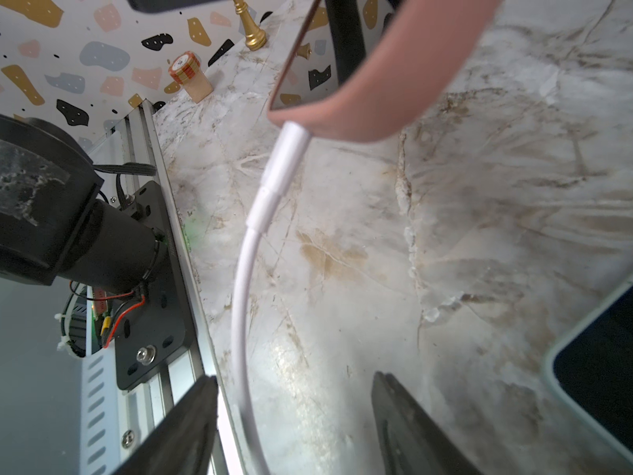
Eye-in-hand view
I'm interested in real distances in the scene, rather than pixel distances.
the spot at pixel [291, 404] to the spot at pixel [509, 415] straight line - 11cm
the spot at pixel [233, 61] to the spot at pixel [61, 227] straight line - 32cm
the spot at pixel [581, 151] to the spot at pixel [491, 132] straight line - 5cm
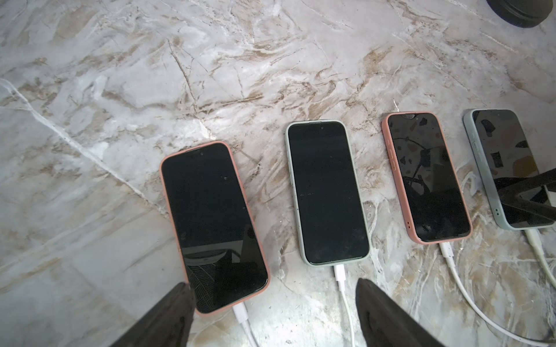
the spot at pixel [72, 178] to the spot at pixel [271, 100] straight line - 22cm
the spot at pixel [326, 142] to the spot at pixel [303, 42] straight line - 14cm
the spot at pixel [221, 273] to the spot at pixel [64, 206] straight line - 16cm
